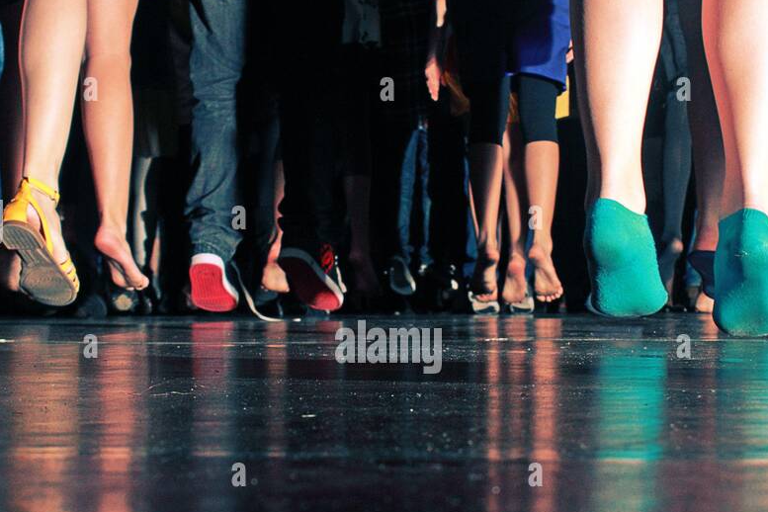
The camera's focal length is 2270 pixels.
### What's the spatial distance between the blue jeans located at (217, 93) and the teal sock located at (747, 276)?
1.22 metres

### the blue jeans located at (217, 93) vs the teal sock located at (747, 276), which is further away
The blue jeans

